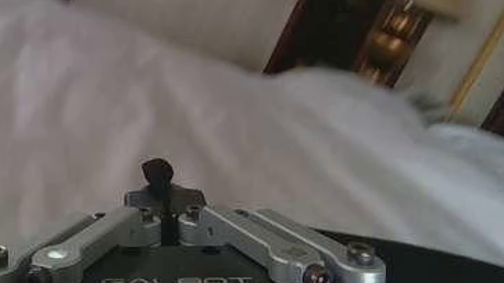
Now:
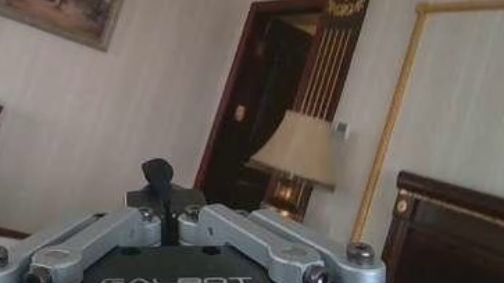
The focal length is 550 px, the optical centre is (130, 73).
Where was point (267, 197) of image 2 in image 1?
[376, 26]
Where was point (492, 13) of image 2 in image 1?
out of view
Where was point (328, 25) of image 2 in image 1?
out of view
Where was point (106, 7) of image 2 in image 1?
out of view
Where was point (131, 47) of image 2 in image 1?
out of view
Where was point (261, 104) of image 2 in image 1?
out of view
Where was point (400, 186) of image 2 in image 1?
out of view
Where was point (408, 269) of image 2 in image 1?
out of view
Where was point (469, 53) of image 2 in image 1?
out of view
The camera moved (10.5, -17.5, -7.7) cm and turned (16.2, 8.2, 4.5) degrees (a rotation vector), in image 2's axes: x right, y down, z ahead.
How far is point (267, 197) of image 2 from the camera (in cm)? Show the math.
In image 1: (376, 26)
Lens distortion: small
With the camera's turn undone = (376, 26) rotated by (-16.2, -8.2, -4.5) degrees = (290, 166)
Parallax in y = 166 - 197 = -31 px
Pixels from centre = 166 - 73 = 93 px
Depth = (focal length · move down - pixels from centre · move ahead) / parallax = (550 · (-17.5) - 93 · (-7.7)) / (-31) = (-9625 - (-716.1)) / (-31) = -8908.9 / (-31) = 287.4 cm
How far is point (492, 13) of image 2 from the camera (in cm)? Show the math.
In image 1: out of view, so can't triangulate
Depth by eye ≈ 229.0 cm
